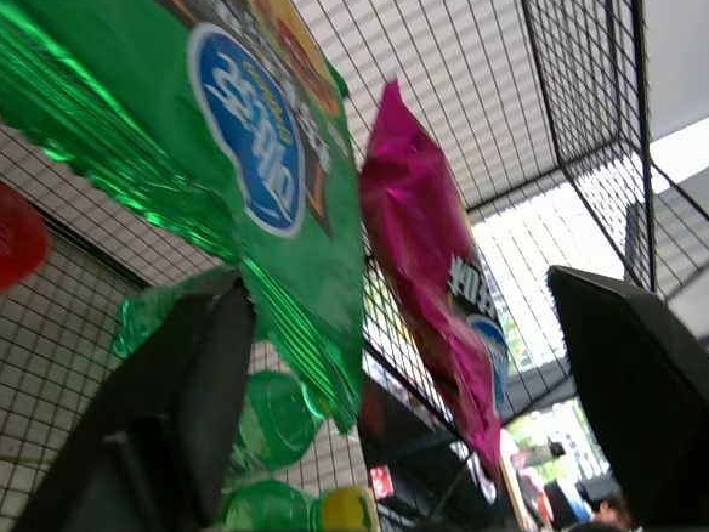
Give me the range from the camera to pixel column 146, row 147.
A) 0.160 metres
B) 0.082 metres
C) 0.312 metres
B) 0.082 metres
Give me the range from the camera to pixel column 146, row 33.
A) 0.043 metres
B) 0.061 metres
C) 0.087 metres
C) 0.087 metres
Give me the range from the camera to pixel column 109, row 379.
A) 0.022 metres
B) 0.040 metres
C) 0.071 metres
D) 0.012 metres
C) 0.071 metres
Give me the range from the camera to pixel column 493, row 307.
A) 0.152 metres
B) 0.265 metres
B) 0.265 metres
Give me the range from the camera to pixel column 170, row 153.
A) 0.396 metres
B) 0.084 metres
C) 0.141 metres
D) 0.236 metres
B) 0.084 metres
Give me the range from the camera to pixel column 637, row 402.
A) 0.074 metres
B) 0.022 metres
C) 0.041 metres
A) 0.074 metres
